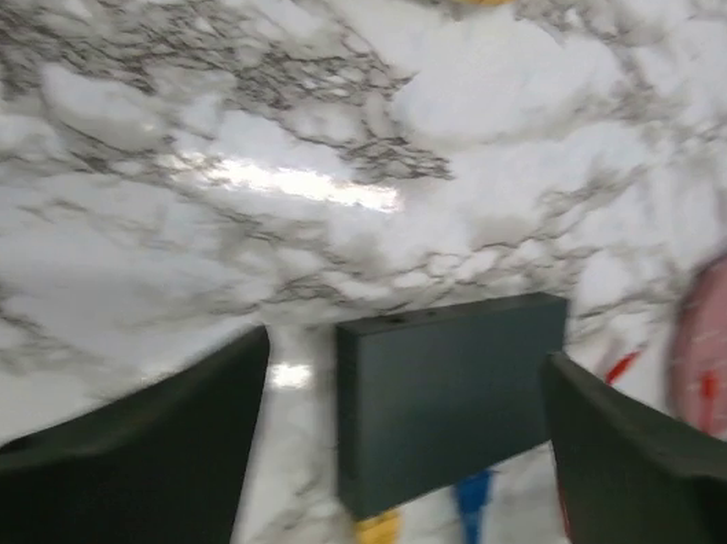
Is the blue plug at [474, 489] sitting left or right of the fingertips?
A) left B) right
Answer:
B)
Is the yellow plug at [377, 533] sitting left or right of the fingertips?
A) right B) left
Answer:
B)
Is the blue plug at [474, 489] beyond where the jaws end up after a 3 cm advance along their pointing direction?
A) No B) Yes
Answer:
B)
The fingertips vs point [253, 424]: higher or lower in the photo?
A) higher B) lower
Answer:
A)
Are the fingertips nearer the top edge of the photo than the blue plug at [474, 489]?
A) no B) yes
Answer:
B)
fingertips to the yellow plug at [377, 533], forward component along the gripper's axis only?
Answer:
7 mm
